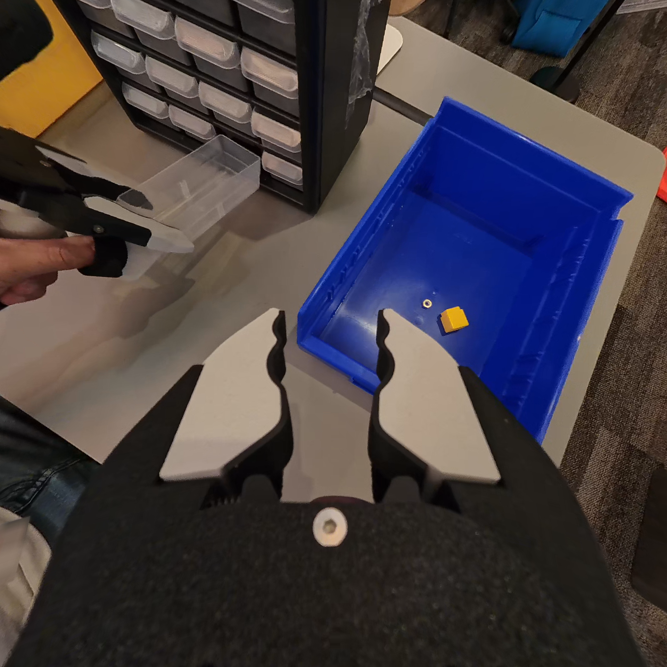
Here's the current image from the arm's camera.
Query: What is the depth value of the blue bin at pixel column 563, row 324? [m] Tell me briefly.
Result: Maybe 0.257 metres.
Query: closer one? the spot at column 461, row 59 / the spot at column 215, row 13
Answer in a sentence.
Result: The spot at column 215, row 13 is in front.
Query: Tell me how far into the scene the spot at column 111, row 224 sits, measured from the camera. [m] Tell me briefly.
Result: Maybe 0.195 metres.
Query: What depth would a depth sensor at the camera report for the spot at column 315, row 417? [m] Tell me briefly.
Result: Maybe 0.306 metres.
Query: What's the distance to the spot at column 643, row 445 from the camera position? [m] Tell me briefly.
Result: About 1.014 metres.
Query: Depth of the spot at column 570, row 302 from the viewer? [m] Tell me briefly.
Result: Depth: 0.263 metres.
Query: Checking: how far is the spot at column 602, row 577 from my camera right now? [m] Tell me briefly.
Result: 0.047 metres.
